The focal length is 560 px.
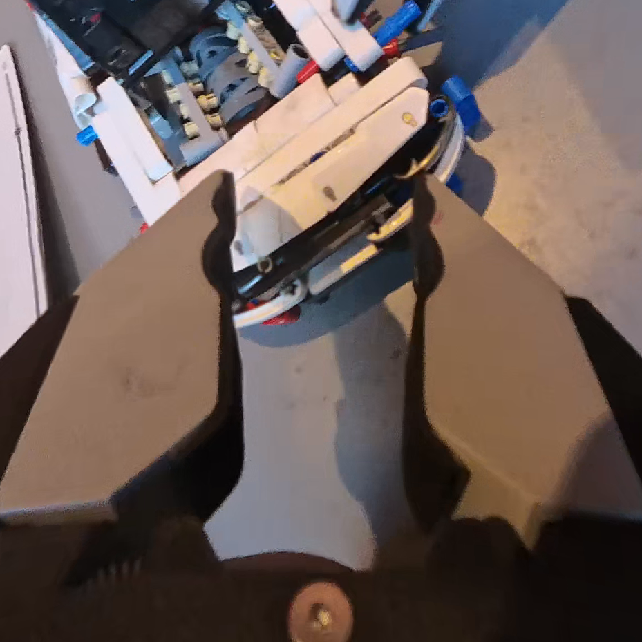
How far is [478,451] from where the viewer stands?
0.235ft

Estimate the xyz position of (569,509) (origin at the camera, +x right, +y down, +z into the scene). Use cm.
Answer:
(2.8, 2.0, 6.7)

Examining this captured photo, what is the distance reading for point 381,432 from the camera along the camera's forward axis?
188 millimetres

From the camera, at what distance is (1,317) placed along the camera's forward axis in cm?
24.2

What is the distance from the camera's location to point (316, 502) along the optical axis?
0.196 m

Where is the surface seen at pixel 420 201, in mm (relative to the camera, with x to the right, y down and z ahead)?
(22, -27, 119)

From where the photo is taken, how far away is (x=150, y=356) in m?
0.084

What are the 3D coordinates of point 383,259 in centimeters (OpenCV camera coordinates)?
(2.1, -2.2, 18.7)

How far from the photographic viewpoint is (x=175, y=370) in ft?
0.268

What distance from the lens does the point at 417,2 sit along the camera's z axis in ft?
0.471

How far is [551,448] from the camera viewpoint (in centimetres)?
7.2

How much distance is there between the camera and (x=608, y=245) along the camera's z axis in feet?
0.526
